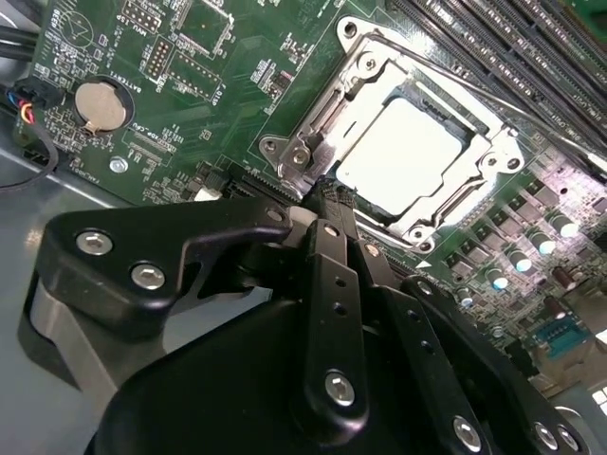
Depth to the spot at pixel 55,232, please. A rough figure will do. 7 centimeters.
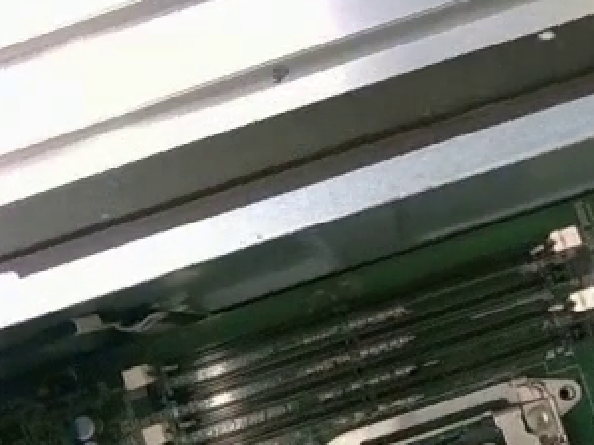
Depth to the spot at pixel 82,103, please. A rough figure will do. 32 centimeters.
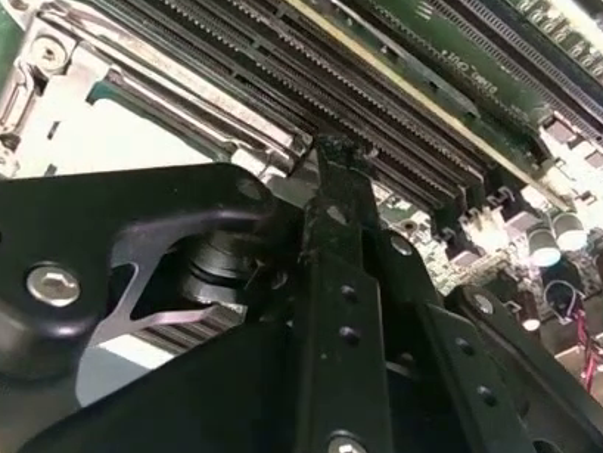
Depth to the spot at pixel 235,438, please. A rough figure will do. 7 centimeters.
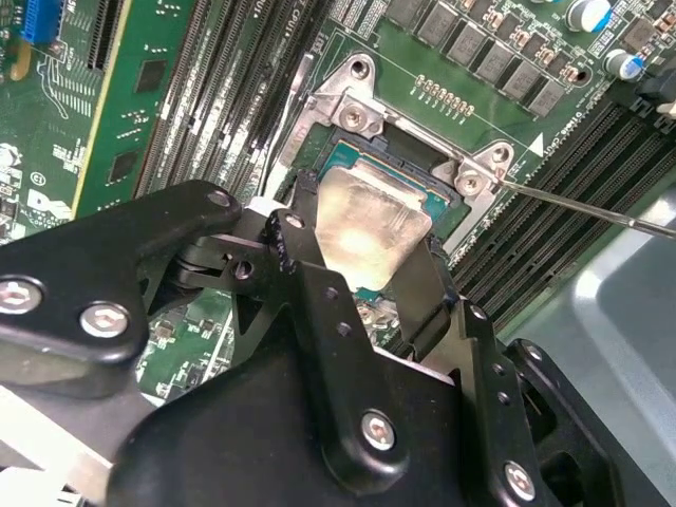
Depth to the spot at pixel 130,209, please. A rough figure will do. 8 centimeters.
